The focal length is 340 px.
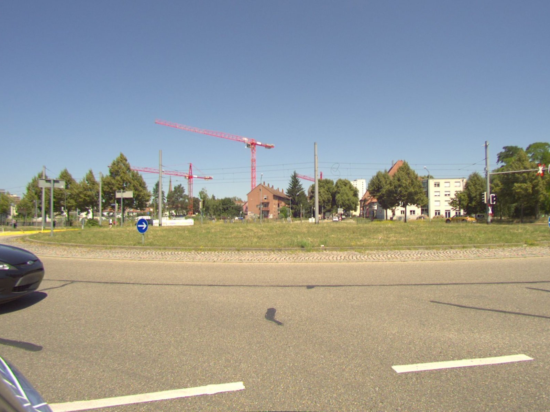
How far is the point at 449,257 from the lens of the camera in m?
9.89

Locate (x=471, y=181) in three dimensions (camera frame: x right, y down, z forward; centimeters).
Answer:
(3921, -473, 6740)

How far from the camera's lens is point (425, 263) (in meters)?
9.08

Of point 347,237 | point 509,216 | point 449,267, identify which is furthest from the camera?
point 509,216

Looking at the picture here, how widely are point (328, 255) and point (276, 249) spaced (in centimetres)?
192

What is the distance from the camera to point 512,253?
34.7 ft

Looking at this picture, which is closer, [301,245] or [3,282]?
[3,282]

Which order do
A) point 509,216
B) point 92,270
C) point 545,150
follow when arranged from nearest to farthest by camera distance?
point 92,270
point 545,150
point 509,216

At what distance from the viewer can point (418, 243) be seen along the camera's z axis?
12392 millimetres

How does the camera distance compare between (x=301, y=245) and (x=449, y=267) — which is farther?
(x=301, y=245)

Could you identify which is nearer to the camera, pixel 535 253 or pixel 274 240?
pixel 535 253

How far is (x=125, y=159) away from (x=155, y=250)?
67967mm

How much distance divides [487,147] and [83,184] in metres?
76.4

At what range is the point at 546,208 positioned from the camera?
186 ft

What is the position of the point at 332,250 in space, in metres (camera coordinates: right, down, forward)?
(1.94, 1.45, 11.52)

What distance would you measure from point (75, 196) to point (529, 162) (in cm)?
8956

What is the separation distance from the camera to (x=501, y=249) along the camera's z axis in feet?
37.7

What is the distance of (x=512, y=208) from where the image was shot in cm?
6774

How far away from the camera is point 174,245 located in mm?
12992

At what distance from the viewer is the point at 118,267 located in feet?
31.2

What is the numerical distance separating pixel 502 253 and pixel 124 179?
233ft

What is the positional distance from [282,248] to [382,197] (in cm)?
6988

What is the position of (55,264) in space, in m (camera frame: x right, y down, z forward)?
(-6.44, 1.67, 10.24)
